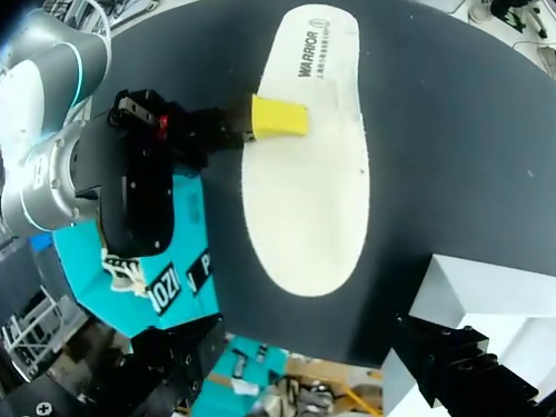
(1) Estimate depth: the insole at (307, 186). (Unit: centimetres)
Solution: 15.1
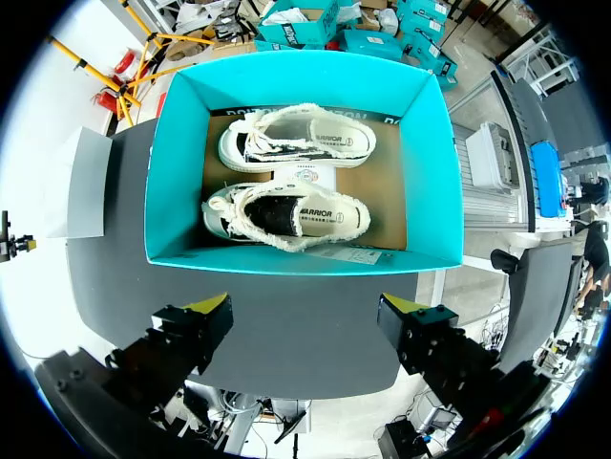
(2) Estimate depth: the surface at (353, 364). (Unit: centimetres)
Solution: 35.5
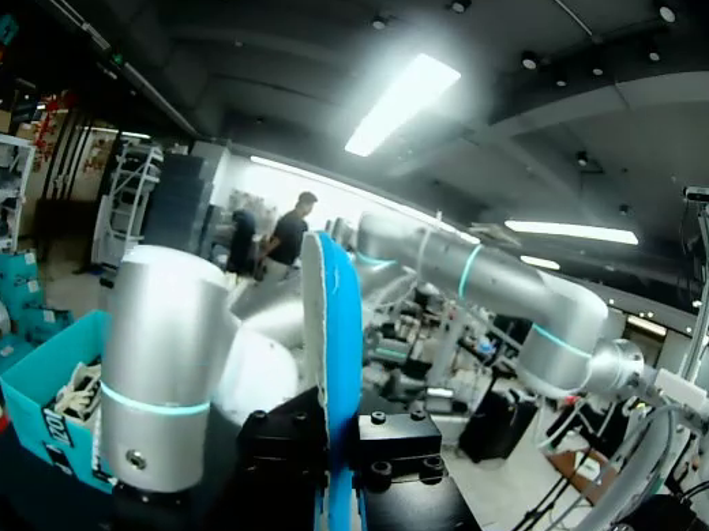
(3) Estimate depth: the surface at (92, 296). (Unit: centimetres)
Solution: 203.6
